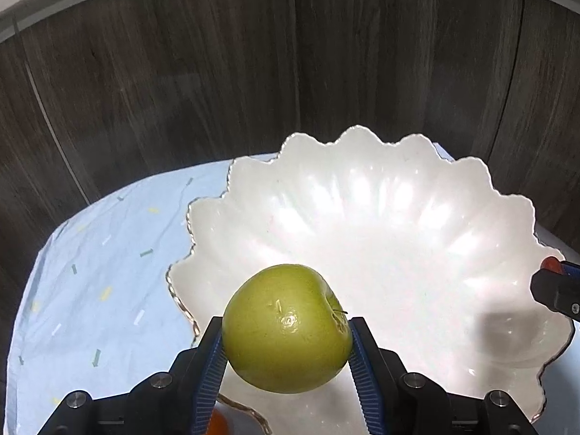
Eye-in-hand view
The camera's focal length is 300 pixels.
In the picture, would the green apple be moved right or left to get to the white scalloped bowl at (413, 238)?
right
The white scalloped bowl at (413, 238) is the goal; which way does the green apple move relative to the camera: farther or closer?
farther
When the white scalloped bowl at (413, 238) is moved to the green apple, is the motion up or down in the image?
down
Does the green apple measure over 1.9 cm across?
Yes
